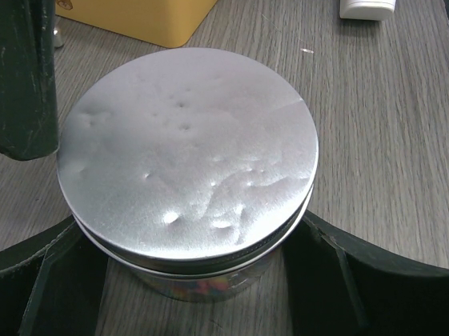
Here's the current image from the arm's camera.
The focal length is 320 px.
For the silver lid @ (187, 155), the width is 0.078 m.
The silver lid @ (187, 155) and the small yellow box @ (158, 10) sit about 0.142 m from each other.
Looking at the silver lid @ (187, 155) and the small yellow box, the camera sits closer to the silver lid.
